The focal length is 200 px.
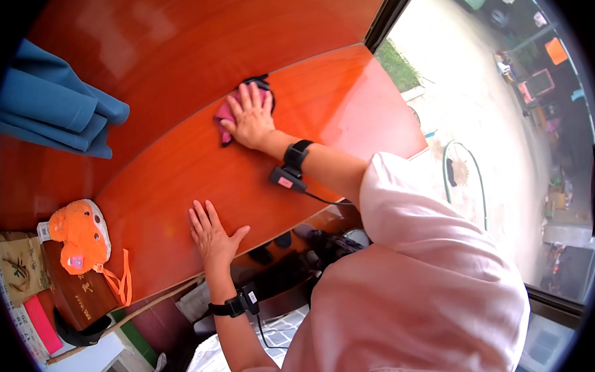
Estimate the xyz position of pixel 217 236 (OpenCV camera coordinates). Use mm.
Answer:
(-157, 98, 371)

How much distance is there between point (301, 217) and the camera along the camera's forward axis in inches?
19.49

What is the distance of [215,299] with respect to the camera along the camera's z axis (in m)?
0.300

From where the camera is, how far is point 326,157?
0.319m

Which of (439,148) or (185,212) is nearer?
(185,212)

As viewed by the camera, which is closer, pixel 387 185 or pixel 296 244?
pixel 387 185

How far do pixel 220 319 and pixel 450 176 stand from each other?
7.055ft

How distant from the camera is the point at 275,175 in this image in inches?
14.59

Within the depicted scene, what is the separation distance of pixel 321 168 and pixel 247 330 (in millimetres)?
306

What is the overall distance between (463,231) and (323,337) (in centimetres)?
21.8

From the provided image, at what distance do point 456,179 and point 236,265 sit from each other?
7.053 feet

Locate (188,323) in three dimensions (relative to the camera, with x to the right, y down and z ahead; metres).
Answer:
(-0.604, 0.761, 0.814)

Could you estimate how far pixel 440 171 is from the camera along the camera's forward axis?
158.3cm

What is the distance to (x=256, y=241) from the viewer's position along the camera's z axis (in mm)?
446

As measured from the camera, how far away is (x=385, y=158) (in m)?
0.269

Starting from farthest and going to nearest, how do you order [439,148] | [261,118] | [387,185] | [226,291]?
[439,148]
[261,118]
[226,291]
[387,185]

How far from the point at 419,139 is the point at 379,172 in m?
0.311

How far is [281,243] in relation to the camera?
49.67 inches

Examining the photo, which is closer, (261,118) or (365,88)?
(261,118)

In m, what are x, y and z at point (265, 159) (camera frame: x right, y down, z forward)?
(-0.073, -0.060, 0.461)

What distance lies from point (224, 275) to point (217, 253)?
1.75 inches

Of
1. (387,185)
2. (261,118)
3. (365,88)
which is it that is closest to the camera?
(387,185)

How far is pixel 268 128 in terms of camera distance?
1.307 ft
